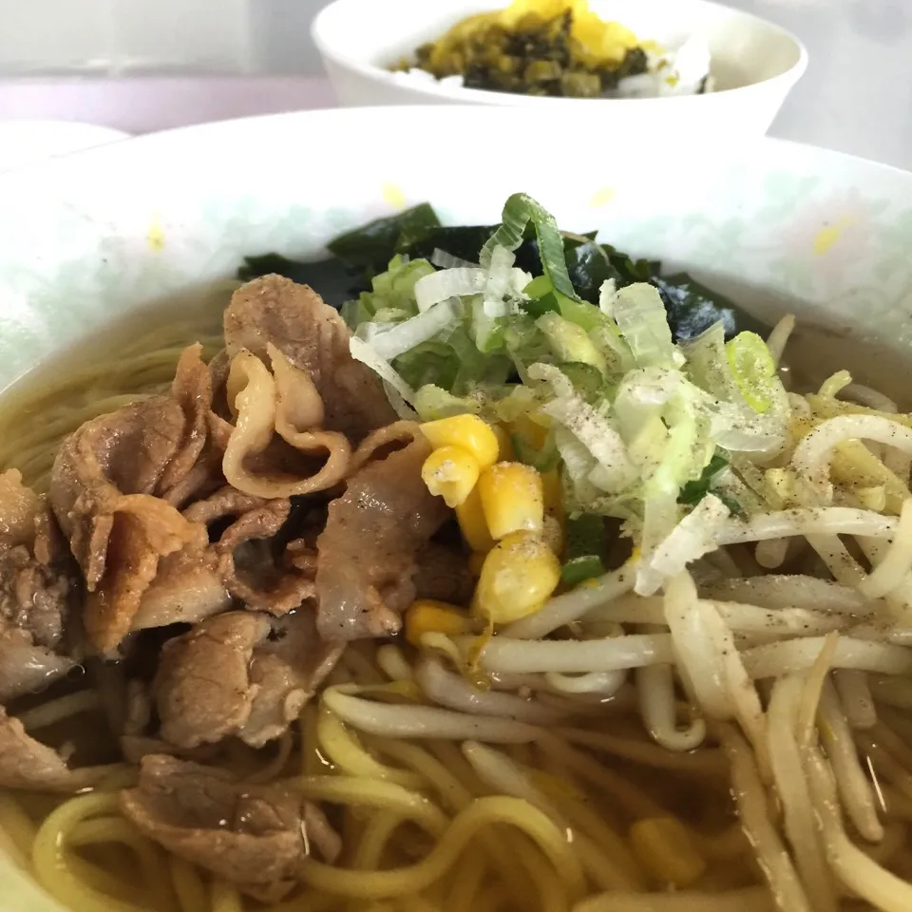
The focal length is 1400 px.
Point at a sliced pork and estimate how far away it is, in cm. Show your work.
Location: (227, 825)
Opposite edges: (126, 790), (333, 859)
Size in the image = sqrt((333 - 126)^2 + (859 - 790)^2) = 218 px
Real size ≈ 2.7 cm
Depth = focal length * real size / size in the image = 1400 * 2.7 / 218 = 17.3 cm
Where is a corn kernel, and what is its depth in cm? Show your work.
Location: (516, 578)
Opposite edges: (485, 617), (544, 541)
Size in the image = sqrt((544 - 485)^2 + (617 - 541)^2) = 96 px
Real size ≈ 1.3 cm
Depth = focal length * real size / size in the image = 1400 * 1.3 / 96 = 19.0 cm
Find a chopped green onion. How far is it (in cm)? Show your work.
Location: (752, 370)
Opposite edges: (741, 332), (764, 411)
Size in the image = sqrt((764 - 741)^2 + (411 - 332)^2) = 82 px
Real size ≈ 1.2 cm
Depth = focal length * real size / size in the image = 1400 * 1.2 / 82 = 20.5 cm
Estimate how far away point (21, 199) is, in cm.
21.9
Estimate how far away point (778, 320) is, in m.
0.26
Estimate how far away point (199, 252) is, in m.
0.24
